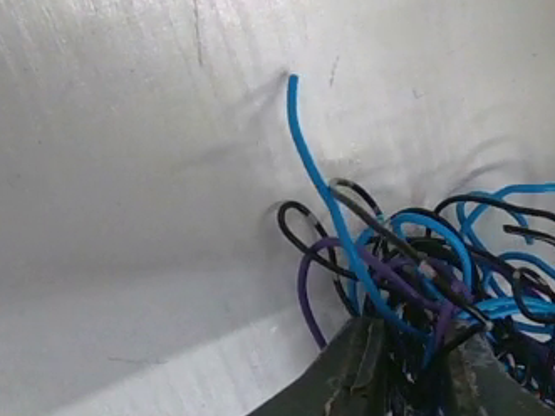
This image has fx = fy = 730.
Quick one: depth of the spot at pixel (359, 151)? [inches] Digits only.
6.1
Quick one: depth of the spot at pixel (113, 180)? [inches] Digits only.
5.5
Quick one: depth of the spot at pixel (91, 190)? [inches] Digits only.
5.4
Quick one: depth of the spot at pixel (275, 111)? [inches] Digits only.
5.7
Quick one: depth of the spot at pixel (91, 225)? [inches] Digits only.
5.5
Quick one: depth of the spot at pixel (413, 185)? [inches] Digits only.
6.4
